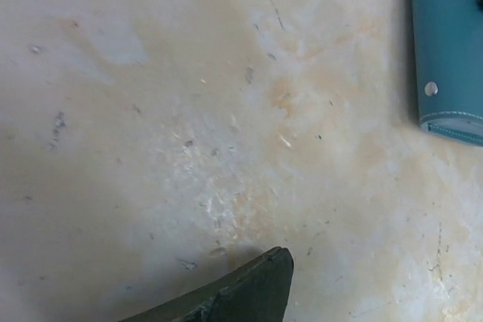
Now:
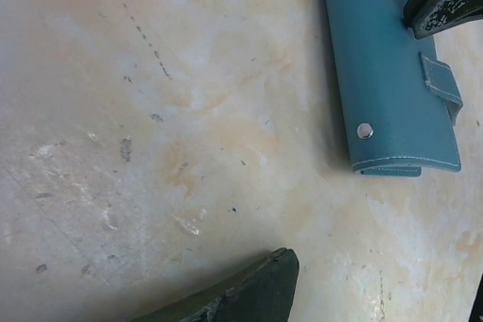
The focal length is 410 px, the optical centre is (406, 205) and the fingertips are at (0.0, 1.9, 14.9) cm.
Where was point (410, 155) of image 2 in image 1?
[471, 113]
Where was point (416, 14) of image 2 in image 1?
out of view
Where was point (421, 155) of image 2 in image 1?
[482, 116]
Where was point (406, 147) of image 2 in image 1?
[469, 108]
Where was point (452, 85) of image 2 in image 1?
out of view
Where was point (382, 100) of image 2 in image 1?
[450, 66]
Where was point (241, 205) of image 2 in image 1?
[325, 135]
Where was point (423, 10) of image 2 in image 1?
out of view
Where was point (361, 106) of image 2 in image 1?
[430, 67]
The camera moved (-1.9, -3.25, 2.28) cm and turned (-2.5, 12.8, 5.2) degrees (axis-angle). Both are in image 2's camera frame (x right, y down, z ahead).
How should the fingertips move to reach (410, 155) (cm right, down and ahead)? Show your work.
Match in image 1: (471, 113)
Lens distortion: small
With the camera's turn undone = (471, 113) rotated by (2.5, -12.8, -5.2) degrees = (370, 93)
Disparity in y = 93 − 155 = -62 px
Pixels from centre = 93 − 205 = -112 px
Depth = (focal length × move down − pixels from centre × move ahead) ÷ disparity = (410 × (-3.25) − (-112) × 2.28) ÷ (-62) = (-1332.5 − (-255.36)) ÷ (-62) = -1077.14 ÷ (-62) = 17.4 cm
Right of the camera = (x − centre x) × depth ÷ focal length = (410 − 406) × 17.4 ÷ 410 = 0.2 cm
Down from the camera = (y − centre y) × depth ÷ focal length = (155 − 205) × 17.4 ÷ 410 = -2.1 cm
Offset = (right, down, depth) − fingertips = (0.2, -2.1, 17.4) − (0.0, 1.9, 14.9) = (0.2, -4.0, 2.5) cm
Is that point where the fingertips would close? no
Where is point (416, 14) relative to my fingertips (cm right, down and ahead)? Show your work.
Match in image 1: out of view, so can't triangulate
Depth by eye ≈ 19.4 cm
Right of the camera = (x − centre x) × depth ÷ focal length = (416 − 406) × 19.4 ÷ 410 = 0.5 cm
Down from the camera = (y − centre y) × depth ÷ focal length = (14 − 205) × 19.4 ÷ 410 = -9.0 cm
Offset = (right, down, depth) − fingertips = (0.5, -9.0, 19.4) − (0.0, 1.9, 14.9) = (0.5, -10.9, 4.5) cm
Is that point where the fingertips would close? no
